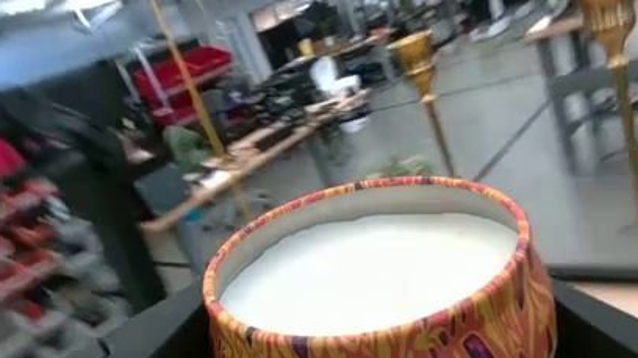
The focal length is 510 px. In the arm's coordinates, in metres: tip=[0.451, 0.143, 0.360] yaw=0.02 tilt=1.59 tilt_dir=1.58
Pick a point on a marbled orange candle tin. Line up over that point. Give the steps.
Marbled orange candle tin: pixel (372, 315)
Going straight down, the gripper lands at: (367, 295)
Gap right in the image: about 0.003 m
Gap up in the image: about -0.022 m
Image right, in the arm's axes = (cos(yaw), sin(yaw)) = (cos(0.02), sin(0.02)) = (1.000, 0.020)
Image up, in the arm's axes = (-sin(yaw), cos(yaw)) = (-0.020, 1.000)
Move = gap right * image right + gap up * image up = 0.003 * (1.000, 0.020) + (-0.022) * (-0.020, 1.000) = (0.003, -0.022) m
New position = tip + move = (0.451, 0.143) + (0.003, -0.022) = (0.454, 0.121) m
Length of the move = sqrt(0.003^2 + (-0.022)^2) = 0.022 m
Lined up before the move (within 0.02 m)? 0.022 >= 0.02, so no
